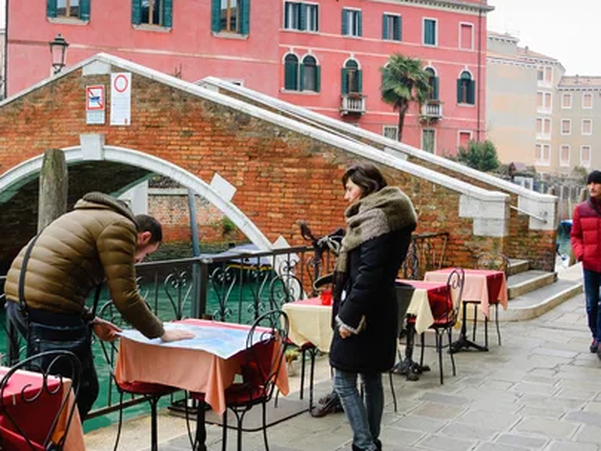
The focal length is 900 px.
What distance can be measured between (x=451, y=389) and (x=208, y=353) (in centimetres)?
258

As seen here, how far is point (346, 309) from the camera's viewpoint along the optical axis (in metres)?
3.71

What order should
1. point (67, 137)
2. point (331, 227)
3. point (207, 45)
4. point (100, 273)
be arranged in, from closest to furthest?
1. point (100, 273)
2. point (331, 227)
3. point (67, 137)
4. point (207, 45)

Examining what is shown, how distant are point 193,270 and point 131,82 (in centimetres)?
753

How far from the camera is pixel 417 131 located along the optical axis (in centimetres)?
3287

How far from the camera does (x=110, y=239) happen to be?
3.26 metres

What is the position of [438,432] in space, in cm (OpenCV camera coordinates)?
(71, 107, 470)

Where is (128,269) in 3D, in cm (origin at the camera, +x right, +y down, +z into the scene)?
(-64, 16, 331)

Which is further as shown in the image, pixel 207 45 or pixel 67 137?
pixel 207 45

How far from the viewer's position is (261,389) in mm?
3834

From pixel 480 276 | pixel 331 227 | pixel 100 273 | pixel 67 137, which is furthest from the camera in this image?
pixel 67 137

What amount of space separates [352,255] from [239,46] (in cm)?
2090

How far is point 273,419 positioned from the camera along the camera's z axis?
191 inches

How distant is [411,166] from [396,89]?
2158 centimetres

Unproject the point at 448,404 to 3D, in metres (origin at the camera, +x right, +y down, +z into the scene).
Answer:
(0.87, 1.05, 5.34)

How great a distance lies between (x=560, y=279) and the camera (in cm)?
1197

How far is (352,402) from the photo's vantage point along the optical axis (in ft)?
12.6

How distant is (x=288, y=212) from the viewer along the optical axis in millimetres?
10900

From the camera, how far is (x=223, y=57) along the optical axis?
78.2ft

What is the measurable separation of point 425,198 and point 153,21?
50.0 feet

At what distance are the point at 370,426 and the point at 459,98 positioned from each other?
30.9 metres
